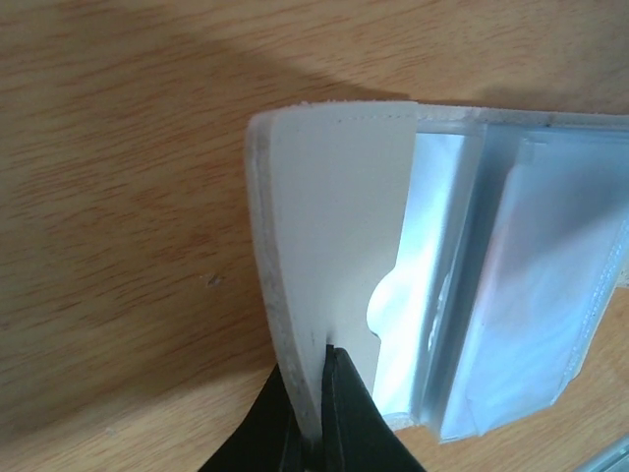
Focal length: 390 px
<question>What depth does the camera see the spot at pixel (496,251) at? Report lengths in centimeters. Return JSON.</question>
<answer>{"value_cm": 10.0}</answer>
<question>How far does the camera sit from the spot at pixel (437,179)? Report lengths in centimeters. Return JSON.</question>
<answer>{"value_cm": 9.4}</answer>
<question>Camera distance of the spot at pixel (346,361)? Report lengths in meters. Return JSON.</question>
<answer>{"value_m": 0.081}</answer>
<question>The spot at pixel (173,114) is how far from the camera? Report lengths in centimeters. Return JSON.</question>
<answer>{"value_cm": 6.9}</answer>
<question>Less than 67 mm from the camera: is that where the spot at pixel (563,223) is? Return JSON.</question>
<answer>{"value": false}</answer>
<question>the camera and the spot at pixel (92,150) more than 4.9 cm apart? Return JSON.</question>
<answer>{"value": true}</answer>
